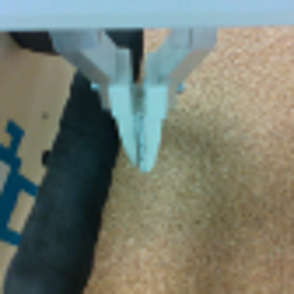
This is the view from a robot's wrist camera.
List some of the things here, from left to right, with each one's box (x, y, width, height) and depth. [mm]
1. wooden board: [0, 32, 74, 255]; 235 mm
2. black foam tube: [4, 74, 115, 220]; 140 mm
3. black foam tube: [10, 28, 134, 52]; 208 mm

